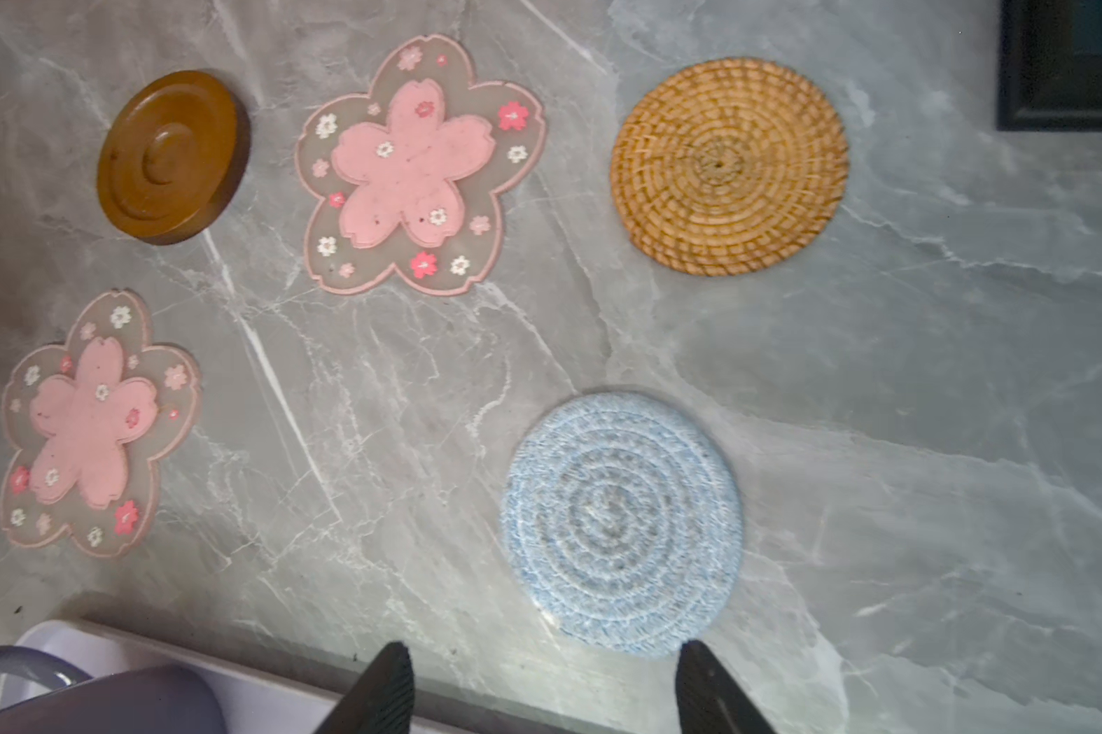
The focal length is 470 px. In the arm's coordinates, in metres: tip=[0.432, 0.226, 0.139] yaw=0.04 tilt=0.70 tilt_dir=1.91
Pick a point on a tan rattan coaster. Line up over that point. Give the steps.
Tan rattan coaster: pixel (729, 163)
Where the gripper would land: (602, 573)
Error right in the picture ~ 0.065 m
Error up in the picture ~ 0.176 m
Picture right, in the arm's axes = (cos(yaw), sin(yaw)) = (cos(0.04), sin(0.04)) = (0.999, 0.040)
Picture up, in the arm's axes = (-sin(yaw), cos(yaw)) = (-0.040, 0.999)
Move = error right * picture right + error up * picture up = 0.065 * (0.999, 0.040) + 0.176 * (-0.040, 0.999) = (0.058, 0.178) m
New position = tip + move = (0.432, 0.226) + (0.058, 0.178) = (0.490, 0.404) m
Distance to move = sqrt(0.058**2 + 0.178**2) = 0.187 m
Lined up before the move (within 0.02 m)? 0.187 >= 0.02, so no
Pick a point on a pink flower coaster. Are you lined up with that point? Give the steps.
Pink flower coaster: pixel (412, 152)
Where the gripper would land: (602, 573)
Error right in the picture ~ -0.103 m
Error up in the picture ~ 0.212 m
Picture right, in the arm's axes = (cos(yaw), sin(yaw)) = (cos(0.04), sin(0.04)) = (0.999, 0.040)
Picture up, in the arm's axes = (-sin(yaw), cos(yaw)) = (-0.040, 0.999)
Move = error right * picture right + error up * picture up = -0.103 * (0.999, 0.040) + 0.212 * (-0.040, 0.999) = (-0.111, 0.208) m
New position = tip + move = (0.432, 0.226) + (-0.111, 0.208) = (0.321, 0.434) m
Distance to move = sqrt((-0.111)**2 + 0.208**2) = 0.236 m
Lined up (within 0.02 m)? 0.236 >= 0.02, so no
